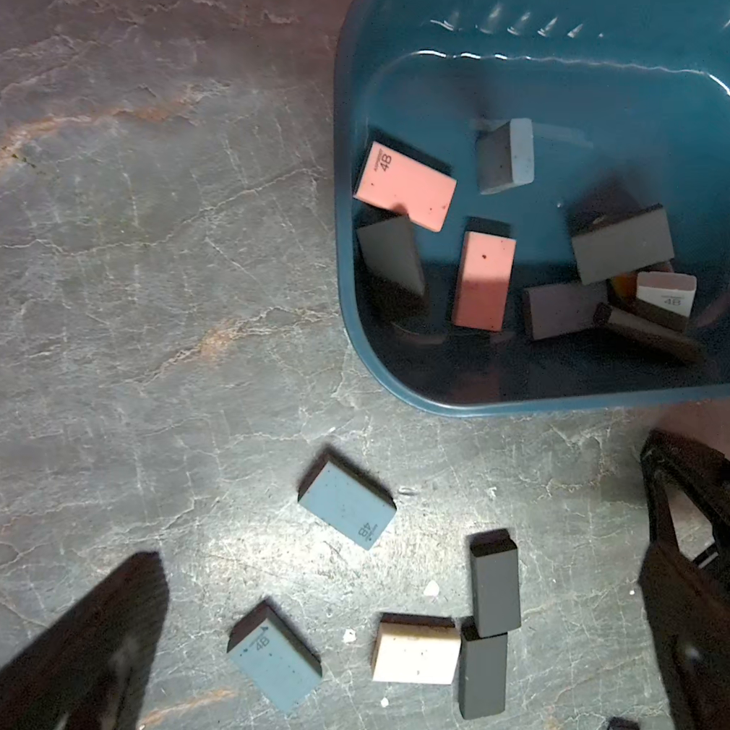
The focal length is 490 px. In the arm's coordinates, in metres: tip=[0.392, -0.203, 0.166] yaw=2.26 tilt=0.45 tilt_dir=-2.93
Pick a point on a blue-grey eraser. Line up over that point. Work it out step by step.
Blue-grey eraser: at (342, 496)
Going straight down, the gripper lands at: (337, 381)
Gap right in the picture ≈ 0.001 m
Gap up in the picture ≈ -0.052 m
Picture right, in the arm's axes = (cos(yaw), sin(yaw)) = (cos(2.26), sin(2.26)) = (-0.636, 0.772)
Picture up, in the arm's axes = (-sin(yaw), cos(yaw)) = (-0.772, -0.636)
Move = gap right × picture right + gap up × picture up = 0.001 × (-0.636, 0.772) + (-0.052) × (-0.772, -0.636) = (0.040, 0.034) m
Target = tip + move = (0.392, -0.203) + (0.040, 0.034) = (0.432, -0.169) m
Distance to move = √(0.040² + 0.034²) = 0.052 m
Already lined up (within 0.02 m)? 0.052 ≥ 0.02, so no
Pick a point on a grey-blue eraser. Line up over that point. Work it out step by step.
Grey-blue eraser: at (506, 147)
Going straight down, the gripper lands at: (337, 381)
Gap right in the picture ≈ 0.068 m
Gap up in the picture ≈ 0.100 m
Picture right, in the arm's axes = (cos(yaw), sin(yaw)) = (cos(2.26), sin(2.26)) = (-0.636, 0.772)
Picture up, in the arm's axes = (-sin(yaw), cos(yaw)) = (-0.772, -0.636)
Move = gap right × picture right + gap up × picture up = 0.068 × (-0.636, 0.772) + 0.100 × (-0.772, -0.636) = (-0.120, -0.011) m
Target = tip + move = (0.392, -0.203) + (-0.120, -0.011) = (0.272, -0.214) m
Distance to move = √((-0.120)² + (-0.011)²) = 0.121 m
Already lined up (within 0.02 m)? 0.121 ≥ 0.02, so no
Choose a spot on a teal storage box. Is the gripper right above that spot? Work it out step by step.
Teal storage box: at (694, 81)
Going straight down, the gripper lands at: (337, 381)
Gap right in the picture ≈ 0.192 m
Gap up in the picture ≈ 0.145 m
Picture right, in the arm's axes = (cos(yaw), sin(yaw)) = (cos(2.26), sin(2.26)) = (-0.636, 0.772)
Picture up, in the arm's axes = (-sin(yaw), cos(yaw)) = (-0.772, -0.636)
Move = gap right × picture right + gap up × picture up = 0.192 × (-0.636, 0.772) + 0.145 × (-0.772, -0.636) = (-0.234, 0.056) m
Target = tip + move = (0.392, -0.203) + (-0.234, 0.056) = (0.158, -0.147) m
Distance to move = √((-0.234)² + 0.056²) = 0.241 m
Lined up (within 0.02 m)? 0.241 ≥ 0.02, so no
